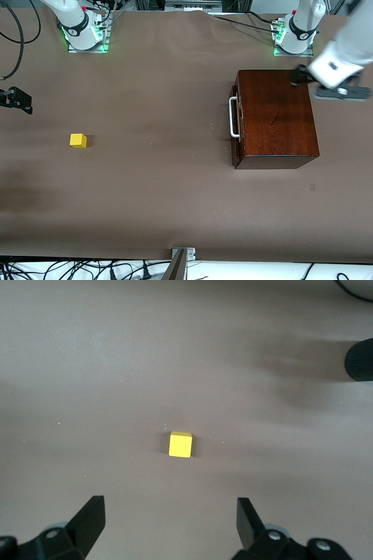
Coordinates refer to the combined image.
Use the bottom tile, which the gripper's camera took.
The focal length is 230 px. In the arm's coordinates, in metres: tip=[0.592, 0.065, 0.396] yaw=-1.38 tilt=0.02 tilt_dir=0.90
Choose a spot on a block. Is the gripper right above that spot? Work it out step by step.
Block: at (179, 444)
Where the gripper would land: (184, 428)
Error right in the image: about -0.009 m
Error up in the image: about -0.031 m
Image right, in the arm's axes = (cos(yaw), sin(yaw)) = (cos(-1.38), sin(-1.38)) = (0.190, -0.982)
Image up, in the arm's axes = (-sin(yaw), cos(yaw)) = (0.982, 0.190)
Move = error right * image right + error up * image up = -0.009 * (0.190, -0.982) + (-0.031) * (0.982, 0.190) = (-0.032, 0.003) m
New position = tip + move = (0.592, 0.065) + (-0.032, 0.003) = (0.560, 0.068) m
Distance to move = sqrt((-0.032)^2 + 0.003^2) = 0.032 m
Lined up (within 0.02 m)? 0.032 >= 0.02, so no
